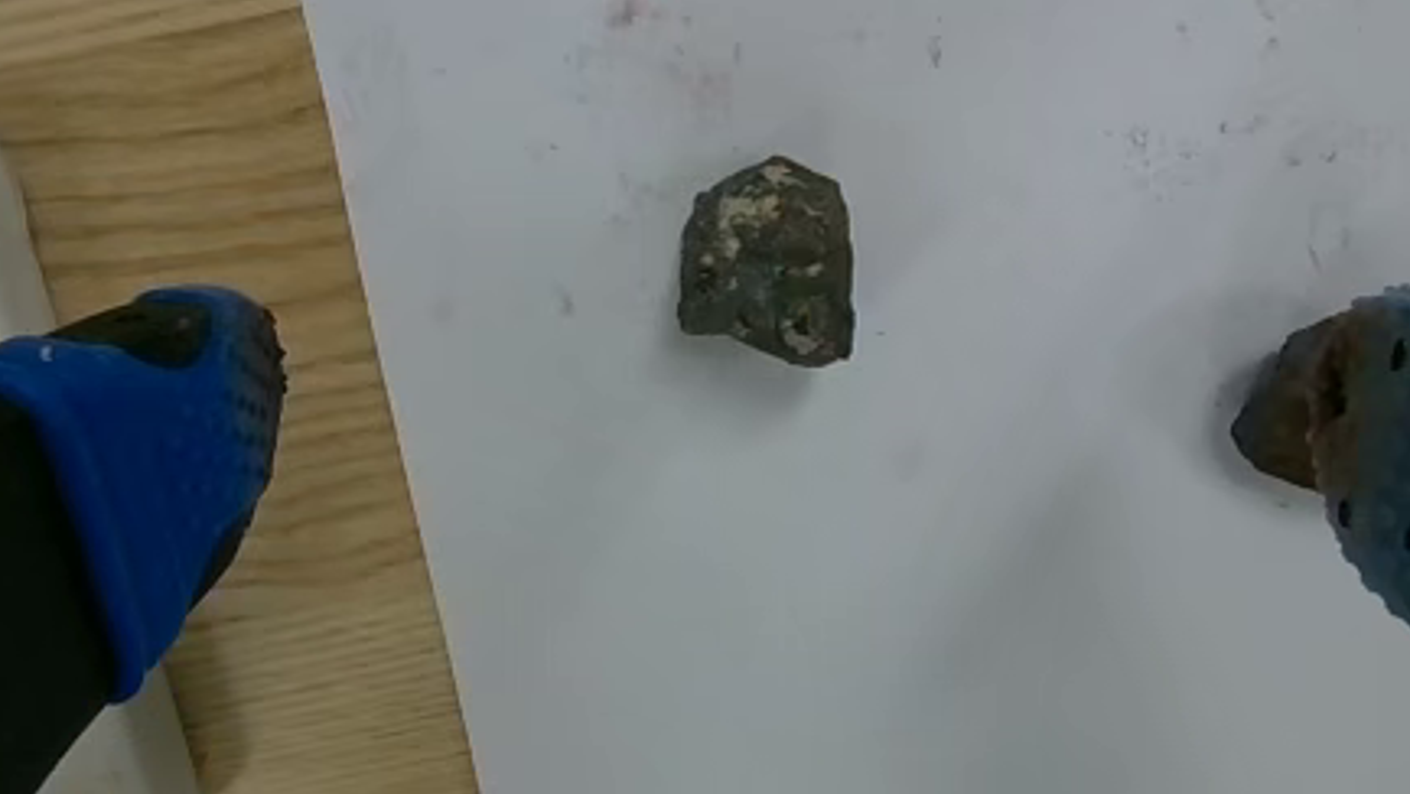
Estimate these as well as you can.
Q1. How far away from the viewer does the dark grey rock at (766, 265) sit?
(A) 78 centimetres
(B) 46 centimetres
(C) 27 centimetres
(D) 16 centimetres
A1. (D) 16 centimetres

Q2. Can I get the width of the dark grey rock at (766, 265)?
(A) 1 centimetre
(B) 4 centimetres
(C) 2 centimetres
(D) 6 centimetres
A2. (C) 2 centimetres

